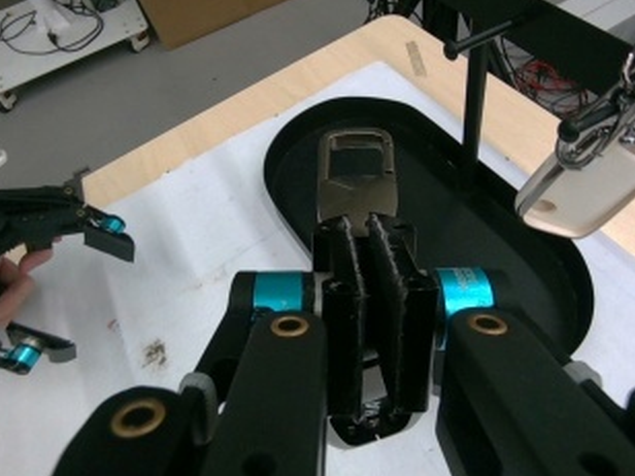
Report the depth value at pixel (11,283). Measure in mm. 324 mm.
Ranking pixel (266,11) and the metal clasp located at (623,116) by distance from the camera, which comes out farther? Pixel (266,11).
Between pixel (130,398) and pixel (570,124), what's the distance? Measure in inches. 6.6 in.
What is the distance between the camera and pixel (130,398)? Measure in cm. 5.7 cm.
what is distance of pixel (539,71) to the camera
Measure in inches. 51.2 in.
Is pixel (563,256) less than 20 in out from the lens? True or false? True.
